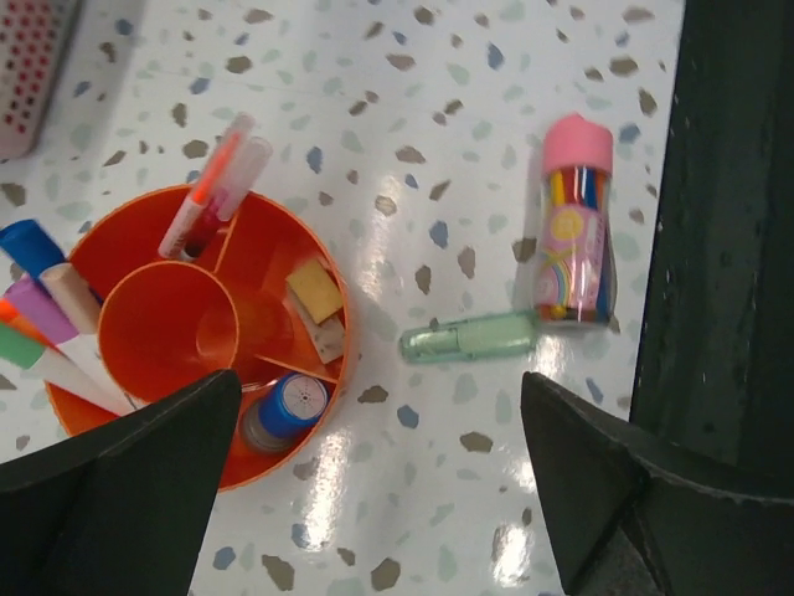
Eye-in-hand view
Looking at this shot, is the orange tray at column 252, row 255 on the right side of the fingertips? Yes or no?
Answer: No.
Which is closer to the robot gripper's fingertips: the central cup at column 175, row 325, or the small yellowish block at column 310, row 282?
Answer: The small yellowish block.
